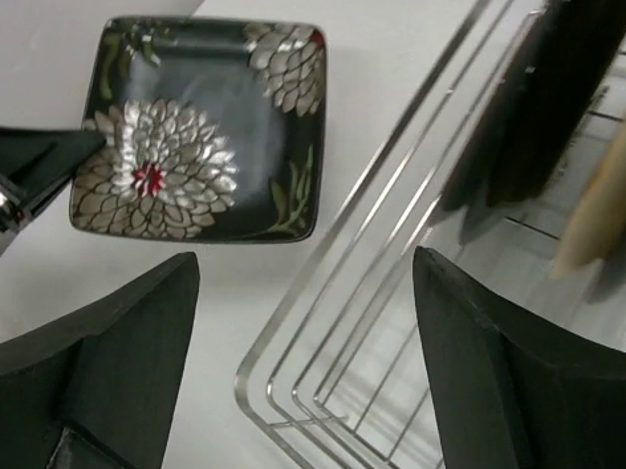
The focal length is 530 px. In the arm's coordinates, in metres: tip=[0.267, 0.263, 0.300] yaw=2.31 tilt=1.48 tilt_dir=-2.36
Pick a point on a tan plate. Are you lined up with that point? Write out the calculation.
Tan plate: at (614, 190)
Spot straight below the gripper: (476, 426)
Gap right in the picture ≈ 0.099 m
Gap up in the picture ≈ 0.055 m
Picture right, in the arm's axes = (cos(yaw), sin(yaw)) = (cos(2.31), sin(2.31)) = (-0.674, 0.739)
Picture up, in the arm's axes = (-sin(yaw), cos(yaw)) = (-0.739, -0.674)
Move = gap right × picture right + gap up × picture up = 0.099 × (-0.674, 0.739) + 0.055 × (-0.739, -0.674) = (-0.107, 0.036) m
Goal = tip + move = (0.267, 0.263) + (-0.107, 0.036) = (0.160, 0.299) m
Length of the move = √((-0.107)² + 0.036²) = 0.113 m
Lined up (within 0.02 m)? 0.113 ≥ 0.02, so no
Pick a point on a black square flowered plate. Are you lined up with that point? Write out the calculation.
Black square flowered plate: at (204, 106)
Spot straight below the gripper: (476, 426)
Gap right in the picture ≈ -0.139 m
Gap up in the picture ≈ 0.208 m
Picture right, in the arm's axes = (cos(yaw), sin(yaw)) = (cos(2.31), sin(2.31)) = (-0.674, 0.739)
Picture up, in the arm's axes = (-sin(yaw), cos(yaw)) = (-0.739, -0.674)
Move = gap right × picture right + gap up × picture up = -0.139 × (-0.674, 0.739) + 0.208 × (-0.739, -0.674) = (-0.060, -0.243) m
Goal = tip + move = (0.267, 0.263) + (-0.060, -0.243) = (0.207, 0.020) m
Length of the move = √((-0.060)² + (-0.243)²) = 0.250 m
Lined up (within 0.02 m)? 0.250 ≥ 0.02, so no
